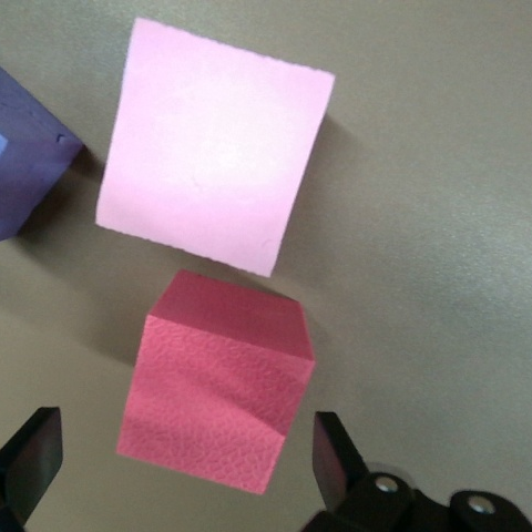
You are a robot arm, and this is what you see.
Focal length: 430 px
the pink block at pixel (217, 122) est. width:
6cm
